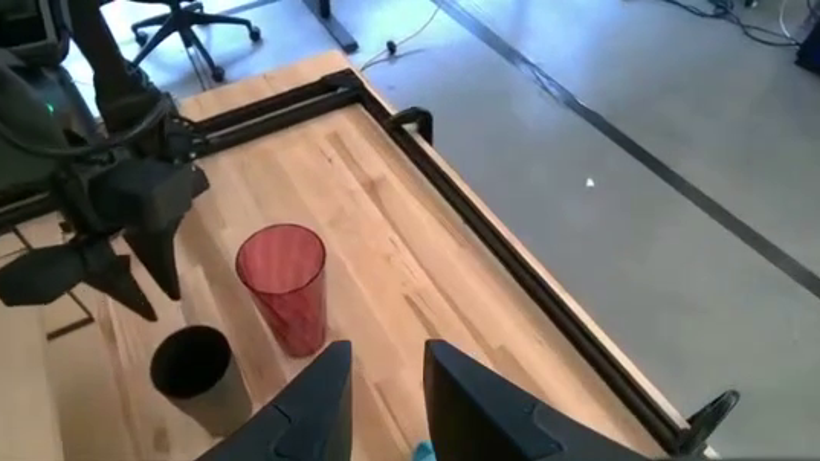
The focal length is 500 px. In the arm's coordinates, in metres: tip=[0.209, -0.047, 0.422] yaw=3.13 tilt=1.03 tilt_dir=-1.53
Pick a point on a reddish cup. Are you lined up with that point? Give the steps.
Reddish cup: pixel (281, 257)
Spot straight below the gripper: below the picture
Offset right in the picture ≈ -0.108 m
Offset up in the picture ≈ 0.297 m
Picture right, in the arm's axes = (cos(yaw), sin(yaw)) = (cos(3.13), sin(3.13)) = (-1.000, 0.012)
Picture up, in the arm's axes = (-sin(yaw), cos(yaw)) = (-0.012, -1.000)
Move = offset right × picture right + offset up × picture up = -0.108 × (-1.000, 0.012) + 0.297 × (-0.012, -1.000) = (0.104, -0.298) m
New position = tip + move = (0.209, -0.047) + (0.104, -0.298) = (0.313, -0.345) m
Length of the move = √(0.104² + (-0.298)²) = 0.316 m
Lined up (within 0.02 m)? 0.316 ≥ 0.02, so no
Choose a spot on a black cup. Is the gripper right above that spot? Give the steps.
Black cup: pixel (196, 376)
Spot straight below the gripper: below the picture
Offset right in the picture ≈ -0.194 m
Offset up in the picture ≈ 0.178 m
Picture right, in the arm's axes = (cos(yaw), sin(yaw)) = (cos(3.13), sin(3.13)) = (-1.000, 0.012)
Picture up, in the arm's axes = (-sin(yaw), cos(yaw)) = (-0.012, -1.000)
Move = offset right × picture right + offset up × picture up = -0.194 × (-1.000, 0.012) + 0.178 × (-0.012, -1.000) = (0.192, -0.180) m
New position = tip + move = (0.209, -0.047) + (0.192, -0.180) = (0.401, -0.227) m
Length of the move = √(0.192² + (-0.180)²) = 0.263 m
Lined up (within 0.02 m)? 0.263 ≥ 0.02, so no
